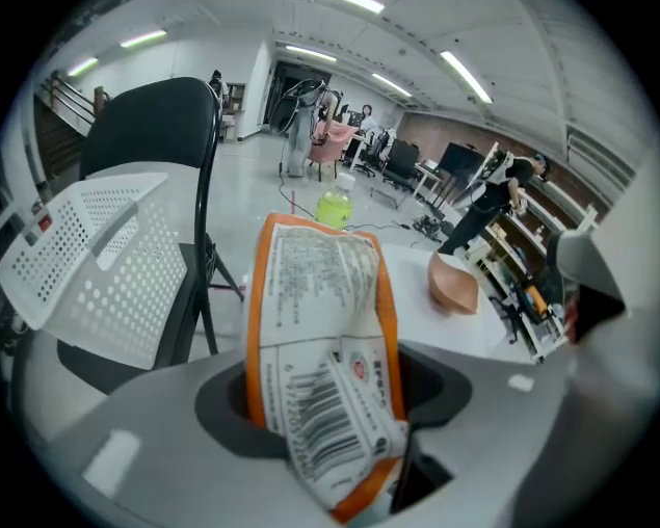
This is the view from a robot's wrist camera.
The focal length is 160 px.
**Kindly provide the distance between the spot at (387, 173) and the spot at (253, 183). In m, please.**
1.80 m

**Kindly provide the distance between the spot at (347, 203) and the spot at (325, 195). In m, please.**
0.04 m

**Kindly provide the distance between the spot at (467, 180) and the spot at (228, 180). In m, please.**
4.23 m

**Compare the depth of the spot at (387, 173) and the spot at (467, 180). Which is farther?**
the spot at (467, 180)

